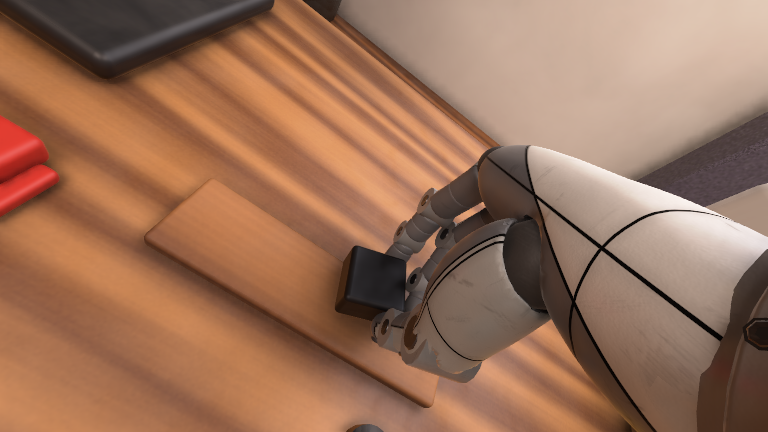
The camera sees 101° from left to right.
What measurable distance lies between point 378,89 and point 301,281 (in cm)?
23.0

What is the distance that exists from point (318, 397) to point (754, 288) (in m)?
0.171

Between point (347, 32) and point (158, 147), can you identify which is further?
point (347, 32)

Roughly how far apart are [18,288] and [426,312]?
0.166 meters

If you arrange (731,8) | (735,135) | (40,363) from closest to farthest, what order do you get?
(40,363) → (731,8) → (735,135)

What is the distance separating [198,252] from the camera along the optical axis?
0.532ft

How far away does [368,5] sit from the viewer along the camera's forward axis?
88.4 cm

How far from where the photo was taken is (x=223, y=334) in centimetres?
15.9

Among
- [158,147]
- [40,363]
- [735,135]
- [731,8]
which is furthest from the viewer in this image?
[735,135]

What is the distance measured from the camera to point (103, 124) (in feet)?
0.589

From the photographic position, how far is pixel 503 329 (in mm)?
86

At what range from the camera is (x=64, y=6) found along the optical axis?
18.0 cm

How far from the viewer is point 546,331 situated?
0.917ft

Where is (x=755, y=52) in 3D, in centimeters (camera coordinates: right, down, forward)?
(80.3, -35.3, 69.2)

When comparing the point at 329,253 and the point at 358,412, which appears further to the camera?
the point at 329,253

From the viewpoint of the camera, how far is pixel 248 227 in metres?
0.182

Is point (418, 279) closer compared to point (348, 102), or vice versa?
point (418, 279)

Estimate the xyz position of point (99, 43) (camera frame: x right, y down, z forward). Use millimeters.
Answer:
(-160, -97, 180)

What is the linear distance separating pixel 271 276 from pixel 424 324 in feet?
0.334

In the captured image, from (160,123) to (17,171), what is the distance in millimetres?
70

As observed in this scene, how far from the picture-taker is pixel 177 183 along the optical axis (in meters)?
0.184

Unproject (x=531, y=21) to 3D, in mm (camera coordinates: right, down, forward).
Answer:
(362, -477, 786)

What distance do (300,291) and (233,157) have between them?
101mm
